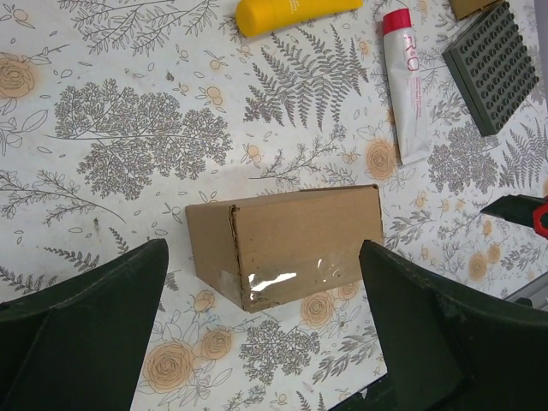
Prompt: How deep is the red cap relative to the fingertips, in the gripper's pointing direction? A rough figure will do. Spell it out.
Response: two hundred eighty-nine millimetres

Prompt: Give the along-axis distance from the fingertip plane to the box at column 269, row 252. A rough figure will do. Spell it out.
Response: twenty-three millimetres

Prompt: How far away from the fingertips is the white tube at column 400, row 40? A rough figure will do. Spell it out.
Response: three hundred ten millimetres

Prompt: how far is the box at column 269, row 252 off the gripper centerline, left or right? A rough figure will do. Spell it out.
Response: right: two millimetres

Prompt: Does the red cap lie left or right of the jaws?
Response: right

